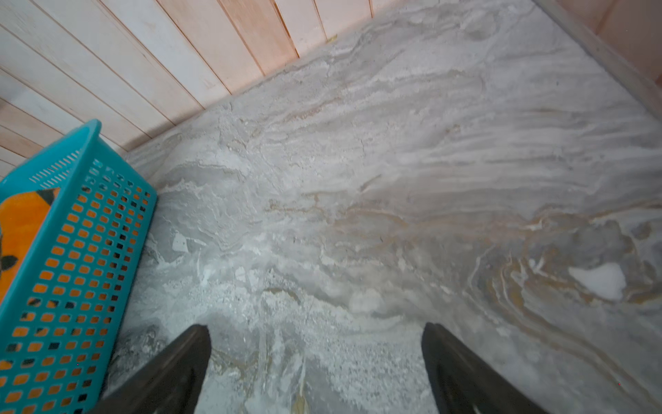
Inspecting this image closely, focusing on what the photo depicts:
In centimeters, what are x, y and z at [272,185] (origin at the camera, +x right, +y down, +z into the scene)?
(-5.5, -2.1, 26.3)

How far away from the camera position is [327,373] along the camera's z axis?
164 mm

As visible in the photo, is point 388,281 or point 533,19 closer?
point 388,281

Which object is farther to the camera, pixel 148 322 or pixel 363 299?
pixel 148 322

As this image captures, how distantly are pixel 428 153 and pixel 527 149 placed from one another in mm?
66

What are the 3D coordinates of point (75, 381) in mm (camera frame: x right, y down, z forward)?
(-239, 160, 225)

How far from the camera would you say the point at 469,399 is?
70mm

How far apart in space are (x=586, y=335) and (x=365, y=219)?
13.8cm

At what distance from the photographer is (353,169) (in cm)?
22.6

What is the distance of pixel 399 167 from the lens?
206mm

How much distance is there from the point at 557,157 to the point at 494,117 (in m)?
0.051

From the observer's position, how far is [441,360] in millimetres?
84

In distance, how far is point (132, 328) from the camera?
0.266 m

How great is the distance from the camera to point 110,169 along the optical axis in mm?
283

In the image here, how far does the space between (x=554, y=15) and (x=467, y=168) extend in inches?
6.38

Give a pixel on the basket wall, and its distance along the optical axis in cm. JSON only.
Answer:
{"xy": [82, 258], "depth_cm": 24.4}

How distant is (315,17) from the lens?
328 mm
